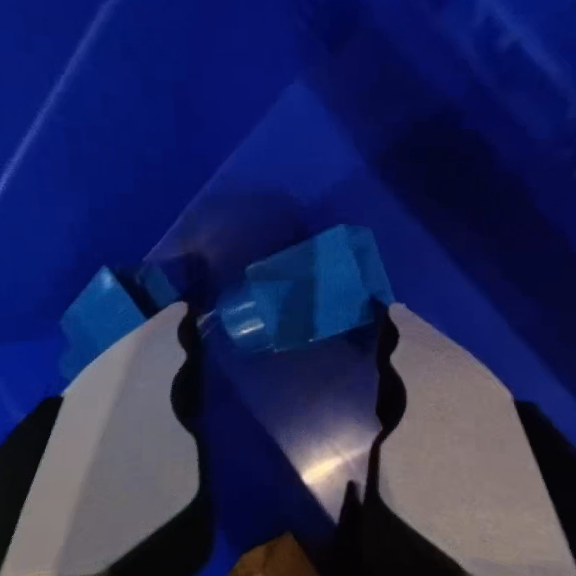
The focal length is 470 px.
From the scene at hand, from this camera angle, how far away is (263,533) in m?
0.197

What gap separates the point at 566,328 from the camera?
0.151 meters

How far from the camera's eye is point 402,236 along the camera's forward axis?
0.558 ft

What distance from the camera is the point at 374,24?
168mm

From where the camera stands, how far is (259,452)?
0.196 m

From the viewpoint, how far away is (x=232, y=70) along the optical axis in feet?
0.518

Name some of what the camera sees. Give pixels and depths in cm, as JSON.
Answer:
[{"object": "blue bin", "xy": [514, 83], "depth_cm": 10.2}, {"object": "blue block", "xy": [307, 295], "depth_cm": 14.8}]

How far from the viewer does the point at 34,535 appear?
6.3 centimetres
